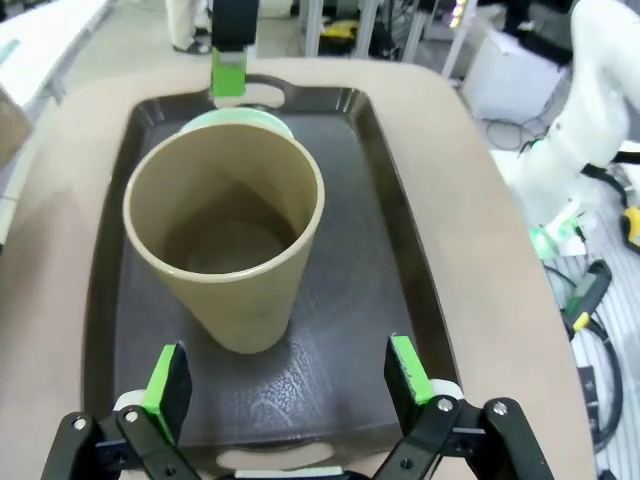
How far from the camera would you say the brown cup near (225, 234) is?
a: 14.3 inches
b: 9.5 inches
b
The brown cup near (225, 234) is how far from point (422, 283)?
a: 6.6 inches
b: 9.3 inches
c: 18.7 inches
d: 13.2 inches
a
Quick one: depth of point (422, 283)?
a: 6.1 inches
b: 11.7 inches
b
In terms of distance to the camera, which is greater: point (431, 441) or point (225, 247)?
a: point (431, 441)
b: point (225, 247)
b
